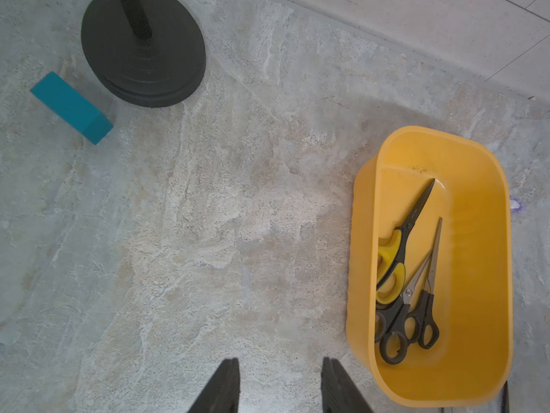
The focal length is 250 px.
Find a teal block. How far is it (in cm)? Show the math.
Location: (51, 89)
Edge pixels: (63, 118), (82, 96)
Size in pixels = sqrt((82 - 63)^2 + (118 - 96)^2) = 29 px
Actual size ≈ 2.4 cm
Depth = focal length * actual size / size in pixels = 250 * 2.4 / 29 = 20.7 cm
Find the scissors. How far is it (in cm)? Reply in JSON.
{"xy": [391, 251], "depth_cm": 27.5}
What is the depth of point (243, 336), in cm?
24.2
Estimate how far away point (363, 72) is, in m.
0.306
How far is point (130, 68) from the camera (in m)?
0.227
